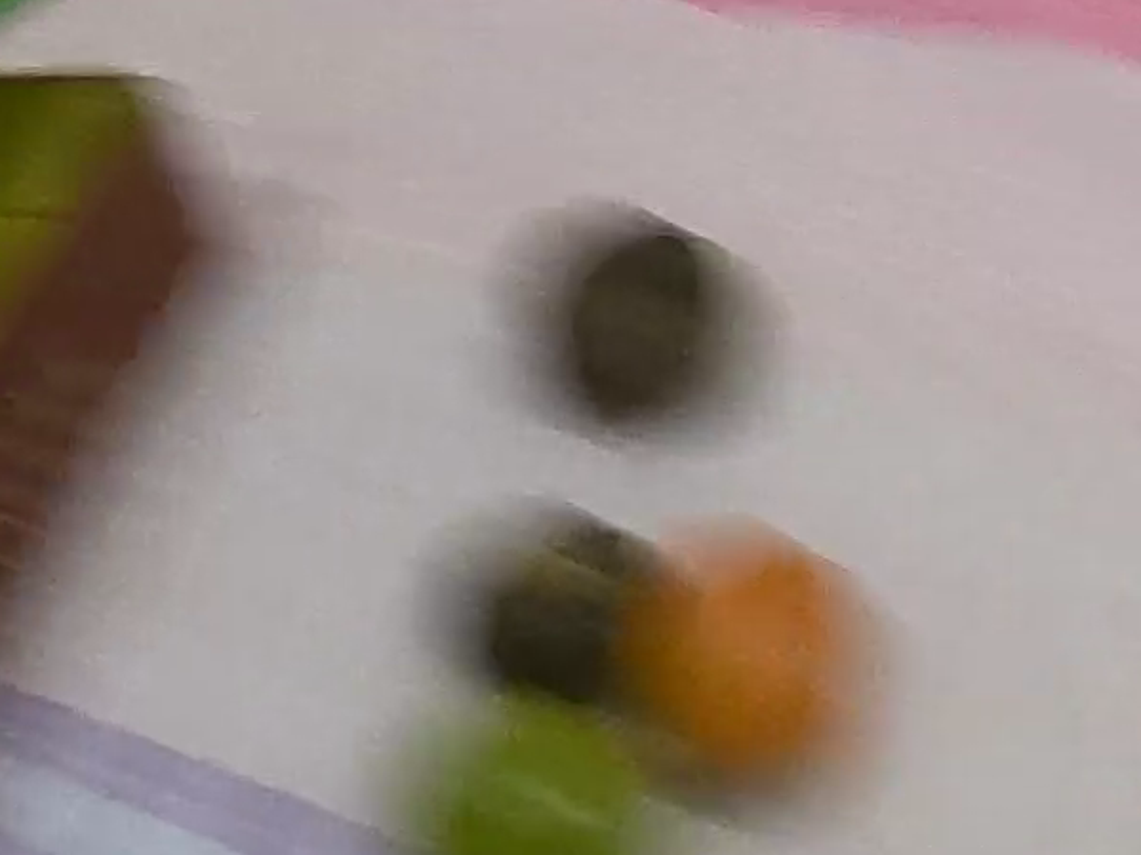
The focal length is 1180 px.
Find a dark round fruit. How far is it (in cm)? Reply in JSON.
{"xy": [642, 294], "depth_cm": 21.7}
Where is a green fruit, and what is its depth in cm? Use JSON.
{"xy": [536, 802], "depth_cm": 16.8}
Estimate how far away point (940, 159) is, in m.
0.255
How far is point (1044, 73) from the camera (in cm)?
27.1
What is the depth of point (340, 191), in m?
0.261
